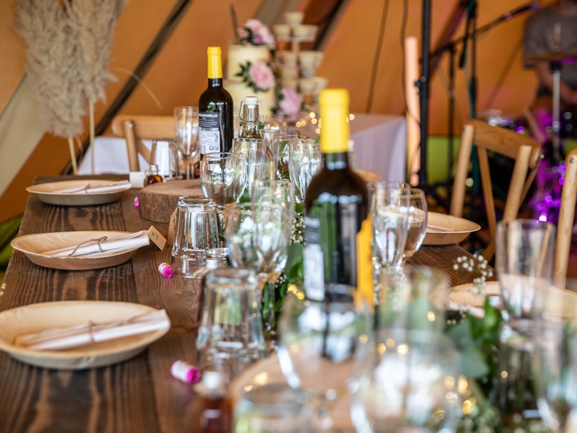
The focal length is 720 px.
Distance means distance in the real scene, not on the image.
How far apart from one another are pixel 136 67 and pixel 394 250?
9.20 ft

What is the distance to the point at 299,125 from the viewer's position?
2.86 m

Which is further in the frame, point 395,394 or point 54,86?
point 54,86

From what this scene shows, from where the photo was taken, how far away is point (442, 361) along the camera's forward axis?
0.55 meters

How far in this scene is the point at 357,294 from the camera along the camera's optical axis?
0.64 metres

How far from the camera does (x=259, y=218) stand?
0.88 meters

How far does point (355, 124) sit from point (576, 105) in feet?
7.74

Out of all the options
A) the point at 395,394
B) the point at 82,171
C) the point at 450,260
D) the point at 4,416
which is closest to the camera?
the point at 395,394

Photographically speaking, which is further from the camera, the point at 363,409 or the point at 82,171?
the point at 82,171

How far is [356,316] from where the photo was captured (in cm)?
60

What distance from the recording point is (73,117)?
3080mm

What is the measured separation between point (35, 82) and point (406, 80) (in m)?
2.52

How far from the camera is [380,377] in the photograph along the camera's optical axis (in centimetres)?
56

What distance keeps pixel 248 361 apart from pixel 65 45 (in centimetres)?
254

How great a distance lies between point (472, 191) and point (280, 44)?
6.06ft

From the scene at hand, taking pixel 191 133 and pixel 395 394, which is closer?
pixel 395 394

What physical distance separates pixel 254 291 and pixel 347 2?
4.25 meters

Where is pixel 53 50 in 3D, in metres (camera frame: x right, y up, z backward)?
(-0.96, 0.67, -2.96)

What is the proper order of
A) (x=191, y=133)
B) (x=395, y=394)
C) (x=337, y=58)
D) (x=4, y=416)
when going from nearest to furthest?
(x=395, y=394) → (x=4, y=416) → (x=191, y=133) → (x=337, y=58)

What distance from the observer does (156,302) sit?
3.45 feet

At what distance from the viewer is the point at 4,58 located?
118 inches

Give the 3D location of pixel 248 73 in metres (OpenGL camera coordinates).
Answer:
(-0.15, 0.53, -2.71)

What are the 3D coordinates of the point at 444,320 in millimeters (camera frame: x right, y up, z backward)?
(183, -122, -842)
